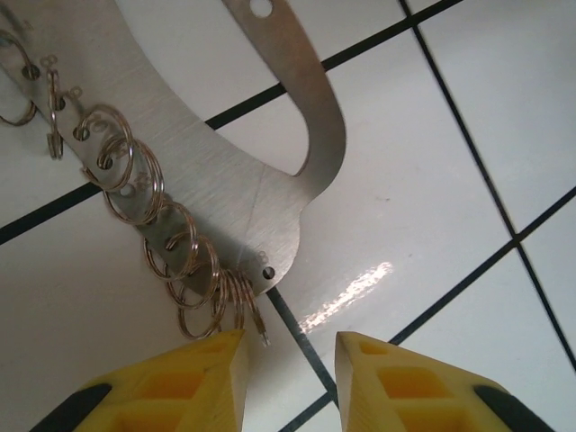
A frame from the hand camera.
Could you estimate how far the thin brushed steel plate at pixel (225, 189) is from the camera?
Maybe 4.5 inches.
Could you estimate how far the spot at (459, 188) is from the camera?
Maybe 5.6 inches.
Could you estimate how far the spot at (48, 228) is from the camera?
Maybe 3.9 inches.
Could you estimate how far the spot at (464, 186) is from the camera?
Maybe 5.6 inches.
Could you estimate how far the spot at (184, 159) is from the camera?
Maybe 4.4 inches.
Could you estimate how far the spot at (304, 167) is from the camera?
Maybe 4.8 inches.
